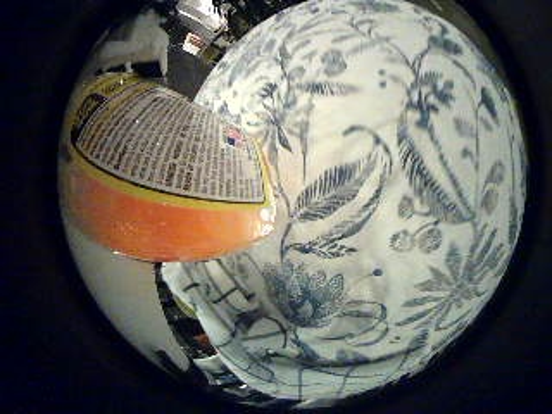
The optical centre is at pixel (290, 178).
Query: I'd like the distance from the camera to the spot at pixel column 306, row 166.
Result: The spot at pixel column 306, row 166 sits 3.9 in from the camera.
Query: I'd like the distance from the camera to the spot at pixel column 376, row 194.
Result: The spot at pixel column 376, row 194 sits 2.8 in from the camera.
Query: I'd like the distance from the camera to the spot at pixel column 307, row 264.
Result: The spot at pixel column 307, row 264 sits 3.4 in from the camera.
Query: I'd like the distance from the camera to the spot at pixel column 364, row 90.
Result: The spot at pixel column 364, row 90 sits 3.1 in from the camera.
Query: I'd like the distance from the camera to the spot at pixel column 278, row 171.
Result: The spot at pixel column 278, row 171 sits 4.4 in from the camera.
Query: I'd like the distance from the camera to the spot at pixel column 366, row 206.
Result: The spot at pixel column 366, row 206 sits 2.9 in from the camera.
